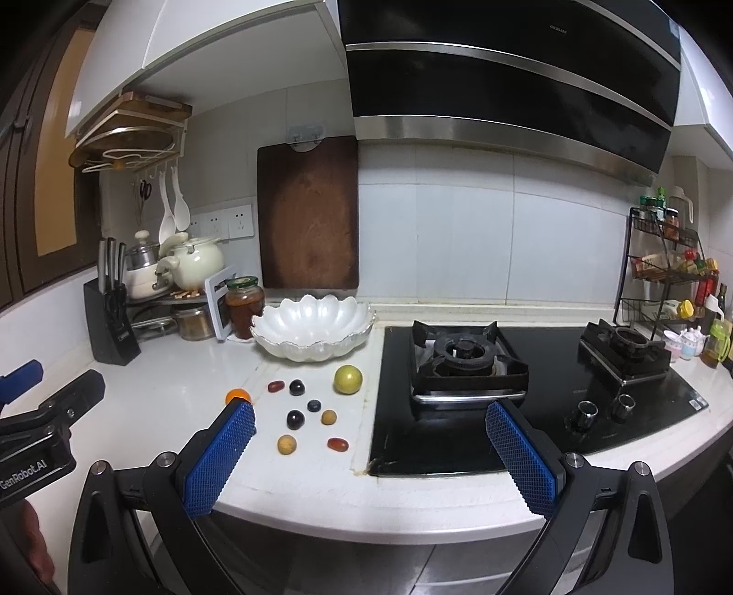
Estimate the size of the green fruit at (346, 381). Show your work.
Actual size ≈ 4.8 cm
Edge pixels: (344, 393), (351, 365)
Apparent size = √((351 − 344)² + (393 − 365)²) = 29 px
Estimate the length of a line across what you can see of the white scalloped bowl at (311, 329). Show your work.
Actual size ≈ 27.2 cm
Edge pixels: (252, 330), (372, 325)
Apparent size = √((372 − 252)² + (330 − 325)²) = 120 px
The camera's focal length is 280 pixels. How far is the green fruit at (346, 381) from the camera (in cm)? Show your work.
Depth = focal length × actual size ÷ apparent size = 280 × 4.8 ÷ 29 = 46.3 cm
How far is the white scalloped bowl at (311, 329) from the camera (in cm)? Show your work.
Depth = focal length × actual size ÷ apparent size = 280 × 27.2 ÷ 120 = 63.5 cm
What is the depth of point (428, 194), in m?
0.639
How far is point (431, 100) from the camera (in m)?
0.440
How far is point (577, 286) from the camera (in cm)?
67.6
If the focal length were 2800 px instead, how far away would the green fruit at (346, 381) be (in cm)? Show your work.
Depth = focal length × actual size ÷ apparent size = 2800 × 4.8 ÷ 29 = 463.4 cm
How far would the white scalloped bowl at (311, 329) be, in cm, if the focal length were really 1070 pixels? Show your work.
Depth = focal length × actual size ÷ apparent size = 1070 × 27.2 ÷ 120 = 242.5 cm
